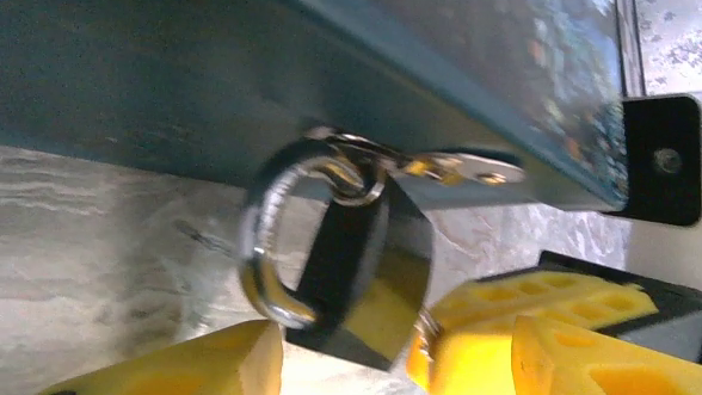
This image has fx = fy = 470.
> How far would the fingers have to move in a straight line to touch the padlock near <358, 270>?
About 0.020m
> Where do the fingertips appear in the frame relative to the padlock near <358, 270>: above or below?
Below
